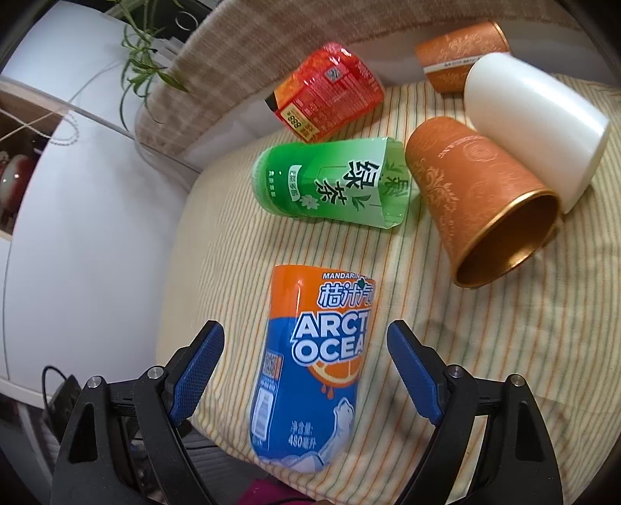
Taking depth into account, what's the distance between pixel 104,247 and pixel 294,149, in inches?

18 inches

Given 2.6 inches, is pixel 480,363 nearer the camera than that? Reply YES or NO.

NO

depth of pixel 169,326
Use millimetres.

353 millimetres

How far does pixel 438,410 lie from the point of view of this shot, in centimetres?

6 centimetres

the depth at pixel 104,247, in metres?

0.36 metres

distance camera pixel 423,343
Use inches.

5 inches

